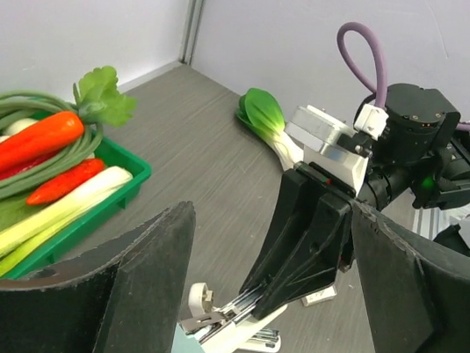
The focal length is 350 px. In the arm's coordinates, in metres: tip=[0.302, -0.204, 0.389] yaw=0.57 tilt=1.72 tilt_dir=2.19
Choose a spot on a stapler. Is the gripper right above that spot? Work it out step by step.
Stapler: pixel (222, 337)
Where the gripper would land: (207, 351)
Offset right in the picture ≈ 0.010 m
Offset up in the picture ≈ 0.012 m
Picture right, in the arm's axes = (cos(yaw), sin(yaw)) = (cos(0.57), sin(0.57)) = (0.842, 0.540)
Picture up, in the arm's axes = (-sin(yaw), cos(yaw)) = (-0.540, 0.842)
Move = offset right × picture right + offset up × picture up = 0.010 × (0.842, 0.540) + 0.012 × (-0.540, 0.842) = (0.002, 0.016) m
New position = tip + move = (0.302, -0.204) + (0.002, 0.016) = (0.304, -0.188) m
Distance to move = √(0.002² + 0.016²) = 0.016 m
Lined up (within 0.02 m)? 0.016 < 0.02, so yes
